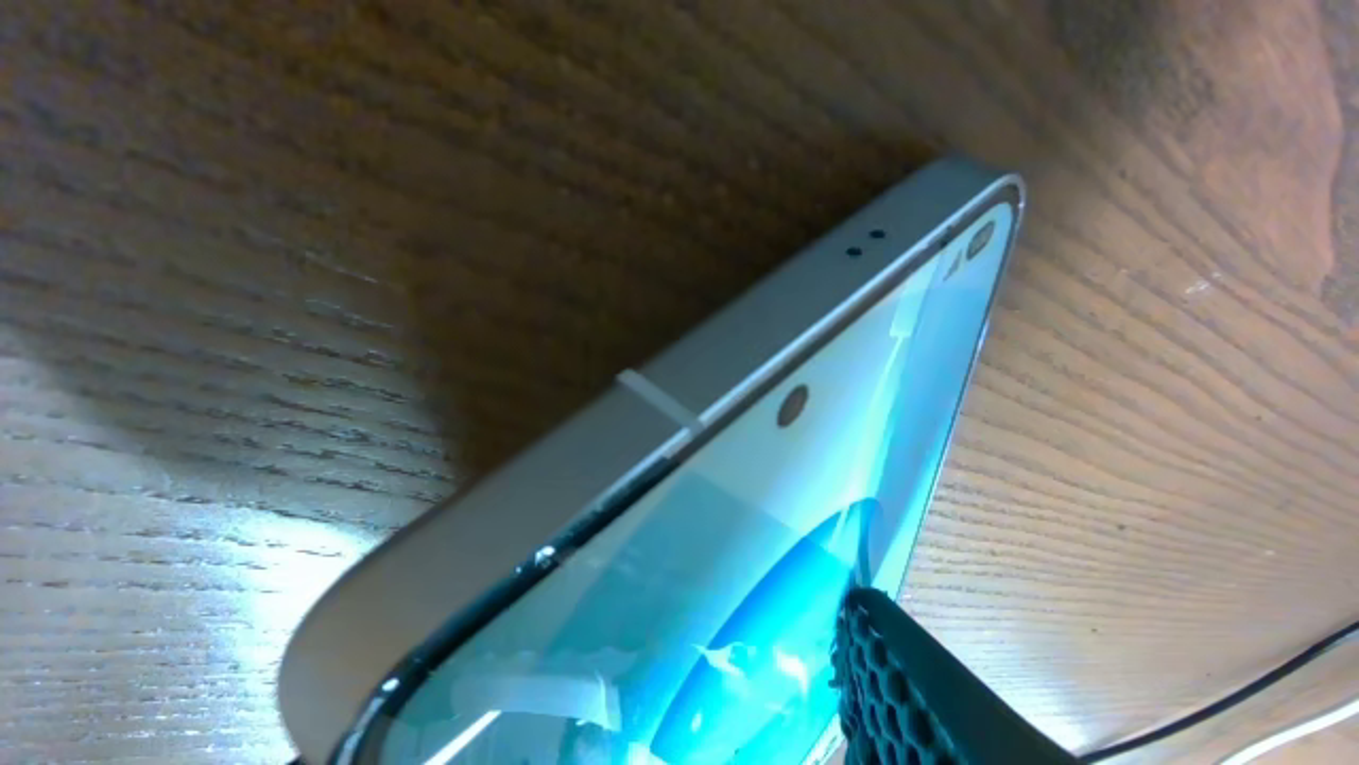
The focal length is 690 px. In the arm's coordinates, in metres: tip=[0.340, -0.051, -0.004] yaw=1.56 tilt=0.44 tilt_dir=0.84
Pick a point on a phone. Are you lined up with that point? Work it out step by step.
Phone: pixel (587, 619)
Going straight down, the gripper lands at: (677, 627)
Error right in the image ≈ -0.013 m
Error up in the image ≈ 0.030 m
Image right, in the arm's axes = (cos(yaw), sin(yaw)) = (cos(1.56), sin(1.56)) = (0.011, 1.000)
Image up, in the arm's axes = (-sin(yaw), cos(yaw)) = (-1.000, 0.011)
Move = error right * image right + error up * image up = -0.013 * (0.011, 1.000) + 0.030 * (-1.000, 0.011) = (-0.030, -0.013) m
Target = tip + move = (0.340, -0.051) + (-0.030, -0.013) = (0.310, -0.064) m
Distance to move = sqrt((-0.030)^2 + (-0.013)^2) = 0.033 m
Lined up (within 0.02 m)? 0.033 >= 0.02, so no
